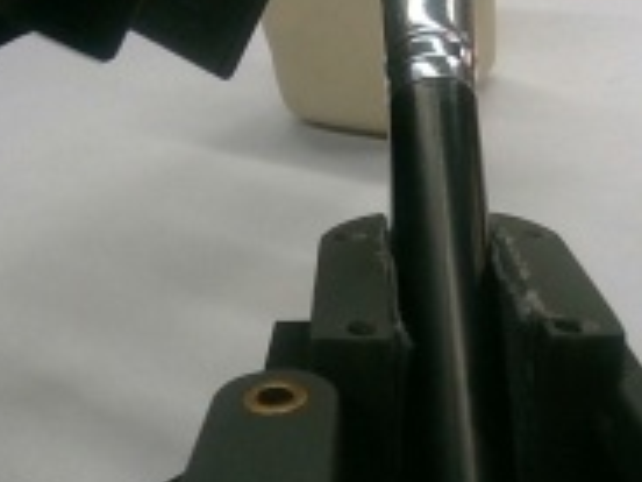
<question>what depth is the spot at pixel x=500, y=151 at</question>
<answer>Depth: 30.1 cm.</answer>
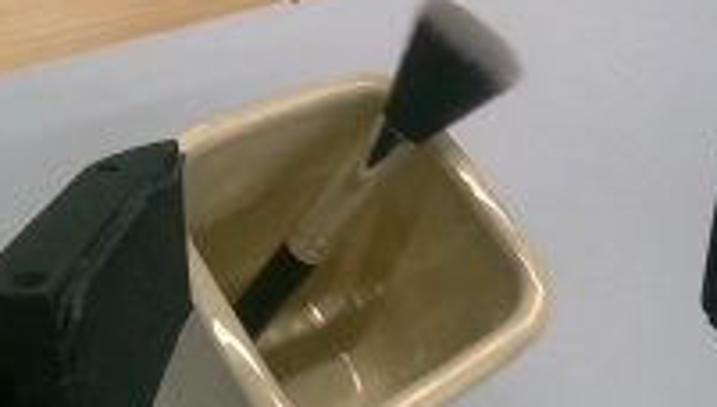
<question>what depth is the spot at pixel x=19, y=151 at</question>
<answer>Depth: 28.5 cm.</answer>
